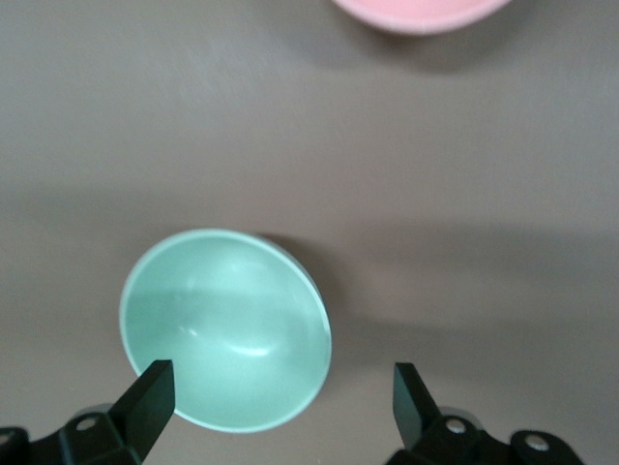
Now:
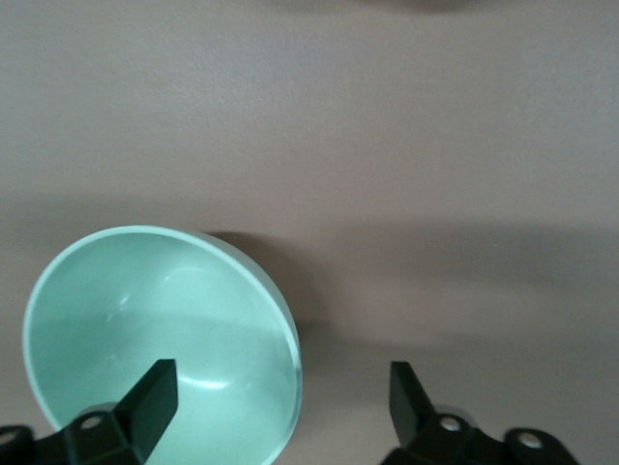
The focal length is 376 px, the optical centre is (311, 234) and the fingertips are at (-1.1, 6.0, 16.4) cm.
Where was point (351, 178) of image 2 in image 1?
[369, 192]
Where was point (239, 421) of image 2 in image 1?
[277, 380]
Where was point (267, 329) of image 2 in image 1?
[304, 309]
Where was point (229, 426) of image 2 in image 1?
[269, 384]
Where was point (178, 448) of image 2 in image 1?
[227, 401]
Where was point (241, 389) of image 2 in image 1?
[279, 356]
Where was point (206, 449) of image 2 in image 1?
[250, 401]
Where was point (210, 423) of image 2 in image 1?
[253, 382]
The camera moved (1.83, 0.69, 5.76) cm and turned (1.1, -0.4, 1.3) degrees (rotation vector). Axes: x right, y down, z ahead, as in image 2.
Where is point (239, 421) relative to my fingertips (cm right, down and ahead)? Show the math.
In image 1: (277, 380)
Lens distortion: small
With the camera's turn undone = (277, 380) rotated by (-1.1, 0.4, -1.3) degrees = (283, 389)
Parallax in x = 283 − 239 = 44 px
Pixels from centre = 283 − 311 = -28 px
Depth = (focal length × move right − pixels from centre × move ahead) / parallax = (376 × 1.83 − (-28) × 5.76) / 44 = (688.08 − (-161.28)) / 44 = 849.36 / 44 = 19.3 cm
Right of the camera = (x − centre x) × depth / focal length = (239 − 311) × 19.3 / 376 = -3.7 cm
Down from the camera = (y − centre y) × depth / focal length = (421 − 234) × 19.3 / 376 = 9.6 cm
From the fingertips = (right, down, depth) − fingertips = (-3.7, 9.6, 19.3) − (-1.1, 6.0, 16.4) = (-2.6, 3.6, 2.9) cm
Between the fingers? no
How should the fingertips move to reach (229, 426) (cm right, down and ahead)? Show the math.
In image 1: (269, 384)
Lens distortion: small
With the camera's turn undone = (269, 384) rotated by (-1.1, 0.4, -1.3) degrees = (275, 393)
Parallax in x = 275 − 229 = 46 px
Pixels from centre = 275 − 311 = -36 px
Depth = (focal length × move right − pixels from centre × move ahead) / parallax = (376 × 1.83 − (-36) × 5.76) / 46 = (688.08 − (-207.36)) / 46 = 895.44 / 46 = 19.5 cm
Right of the camera ≈ -4.3 cm
Down from the camera ≈ 10.1 cm
From the fingertips = (right, down, depth) − fingertips = (-4.3, 10.1, 19.5) − (-1.1, 6.0, 16.4) = (-3.2, 4.1, 3.1) cm
Between the fingers? no
